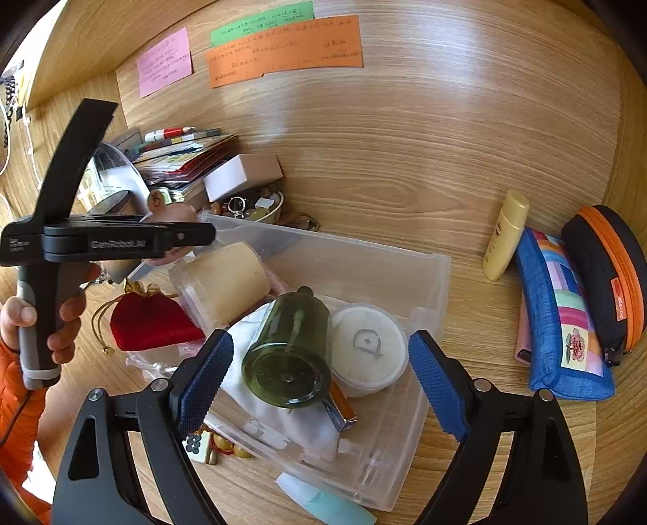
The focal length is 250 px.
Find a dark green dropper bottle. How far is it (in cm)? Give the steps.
Position in the image: (286, 370)
Opposite edges: (249, 348), (327, 346)
Size in pixels = √((327 - 249)² + (348 - 346)²) = 78 px
True size ≈ 3.4 cm
Depth = focal length · true size / size in pixels = 250 · 3.4 / 78 = 10.9 cm
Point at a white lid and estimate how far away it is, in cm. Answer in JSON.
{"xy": [367, 339], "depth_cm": 16.2}
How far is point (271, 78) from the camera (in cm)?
22.9
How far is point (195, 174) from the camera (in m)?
0.257
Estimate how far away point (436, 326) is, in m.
0.125
